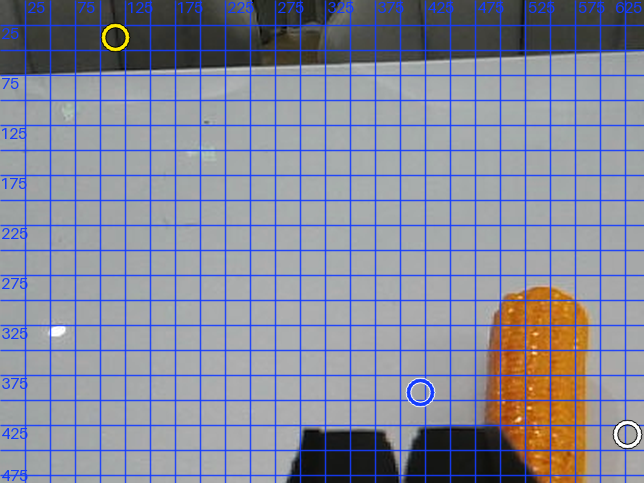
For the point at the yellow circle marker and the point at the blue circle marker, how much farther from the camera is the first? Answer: roughly 34.0 inches
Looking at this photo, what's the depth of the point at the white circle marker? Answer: roughly 13.2 inches
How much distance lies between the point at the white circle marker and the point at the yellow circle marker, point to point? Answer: roughly 42.6 inches
